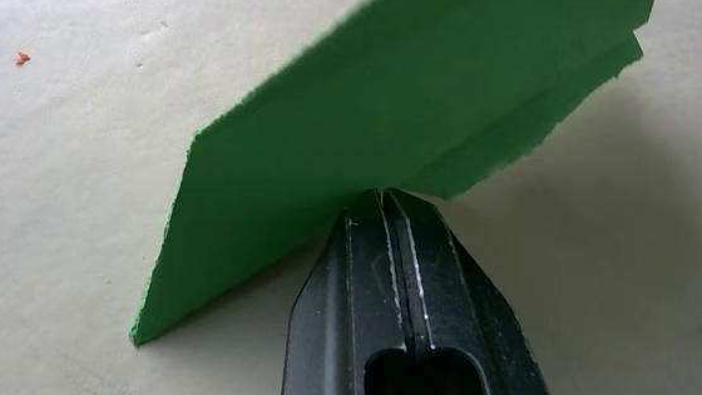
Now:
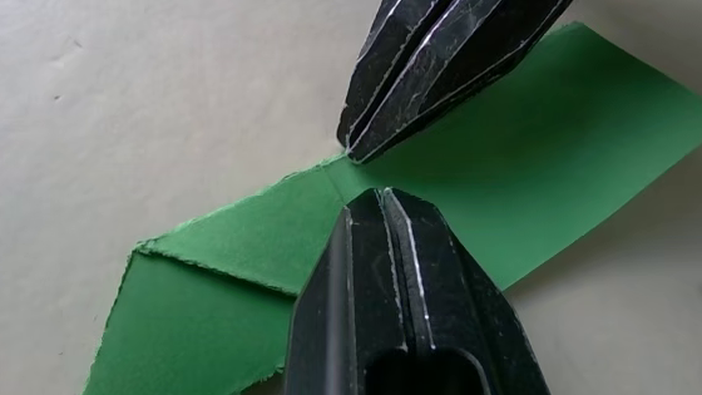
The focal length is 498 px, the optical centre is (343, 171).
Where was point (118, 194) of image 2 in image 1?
[180, 155]
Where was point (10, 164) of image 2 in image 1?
[90, 114]
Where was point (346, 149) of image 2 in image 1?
moved
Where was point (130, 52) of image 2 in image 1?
[210, 38]
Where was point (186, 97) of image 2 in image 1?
[252, 83]
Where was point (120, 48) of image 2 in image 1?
[201, 33]
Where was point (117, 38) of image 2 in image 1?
[199, 24]
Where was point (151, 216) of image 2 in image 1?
hidden
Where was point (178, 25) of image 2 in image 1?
[255, 23]
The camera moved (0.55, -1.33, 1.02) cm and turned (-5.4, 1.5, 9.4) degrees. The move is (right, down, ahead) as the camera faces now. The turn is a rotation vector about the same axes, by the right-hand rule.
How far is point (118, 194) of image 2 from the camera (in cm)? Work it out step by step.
Match in image 1: (180, 155)
Lens distortion: small
Without the rotation = (180, 155) rotated by (5.4, -1.5, -9.4) degrees = (160, 136)
Disparity in y = 136 - 194 = -58 px
Pixels from centre = 136 - 171 = -35 px
Depth = (focal length · move down - pixels from centre · move ahead) / disparity = (498 · (-1.33) - (-35) · 1.02) / (-58) = (-662.34 - (-35.7)) / (-58) = -626.64 / (-58) = 10.8 cm
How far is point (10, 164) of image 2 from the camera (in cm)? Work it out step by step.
Match in image 1: (90, 114)
Lens distortion: small
Without the rotation = (90, 114) rotated by (5.4, -1.5, -9.4) degrees = (60, 109)
Disparity in y = 109 - 164 = -55 px
Pixels from centre = 109 - 171 = -62 px
Depth = (focal length · move down - pixels from centre · move ahead) / disparity = (498 · (-1.33) - (-62) · 1.02) / (-55) = (-662.34 - (-63.24)) / (-55) = -599.1 / (-55) = 10.9 cm
